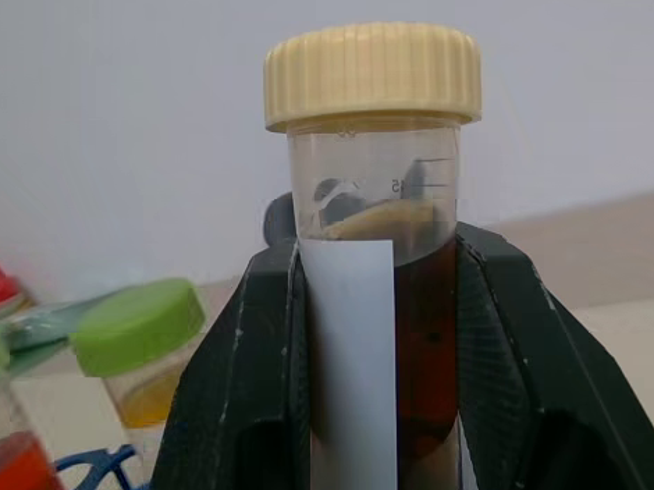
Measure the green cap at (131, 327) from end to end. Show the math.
Real span ≈ 3.4 cm
Edges: (76, 353), (196, 299)
Apparent span = √((196 − 76)² + (353 − 299)²) = 132 px
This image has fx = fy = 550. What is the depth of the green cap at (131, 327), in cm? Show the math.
Depth = focal length × real span ÷ apparent span = 550 × 3.4 ÷ 132 = 14.2 cm
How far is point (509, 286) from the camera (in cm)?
7.1
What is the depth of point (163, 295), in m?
0.148
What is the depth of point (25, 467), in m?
0.170
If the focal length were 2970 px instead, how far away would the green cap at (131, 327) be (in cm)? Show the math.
Depth = focal length × real span ÷ apparent span = 2970 × 3.4 ÷ 132 = 76.5 cm
